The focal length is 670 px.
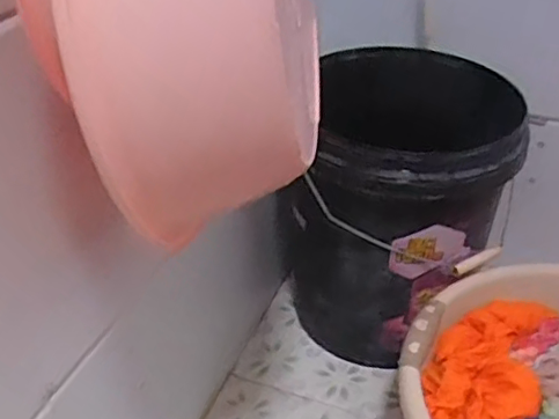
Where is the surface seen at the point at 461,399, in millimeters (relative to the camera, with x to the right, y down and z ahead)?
(205, 215, 746)

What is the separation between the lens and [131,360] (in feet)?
2.227

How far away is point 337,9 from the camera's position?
1226 millimetres

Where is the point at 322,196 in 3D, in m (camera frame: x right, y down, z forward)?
(0.053, -0.016, 0.819)

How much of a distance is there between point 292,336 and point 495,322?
324 mm

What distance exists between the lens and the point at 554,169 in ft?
3.441

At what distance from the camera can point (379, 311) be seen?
2.973ft

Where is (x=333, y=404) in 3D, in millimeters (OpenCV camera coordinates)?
(76, 273, 933)

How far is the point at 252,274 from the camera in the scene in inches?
34.74

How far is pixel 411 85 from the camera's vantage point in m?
1.014

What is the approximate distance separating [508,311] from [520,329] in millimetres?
26

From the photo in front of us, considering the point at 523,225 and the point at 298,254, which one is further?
the point at 523,225

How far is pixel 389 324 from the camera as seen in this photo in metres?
0.911

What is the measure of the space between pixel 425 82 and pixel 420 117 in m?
0.065

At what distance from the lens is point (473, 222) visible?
836 mm

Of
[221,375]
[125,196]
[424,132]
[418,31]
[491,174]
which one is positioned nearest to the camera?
[125,196]

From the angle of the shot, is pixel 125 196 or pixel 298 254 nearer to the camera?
pixel 125 196

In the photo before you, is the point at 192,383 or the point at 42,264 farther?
the point at 192,383

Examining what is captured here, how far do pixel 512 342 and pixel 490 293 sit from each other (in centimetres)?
9.0

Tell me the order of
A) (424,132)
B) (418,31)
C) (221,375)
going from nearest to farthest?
1. (221,375)
2. (424,132)
3. (418,31)

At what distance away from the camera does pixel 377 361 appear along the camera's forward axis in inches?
38.60

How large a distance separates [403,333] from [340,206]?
220 mm

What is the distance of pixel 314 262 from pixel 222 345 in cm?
17.1
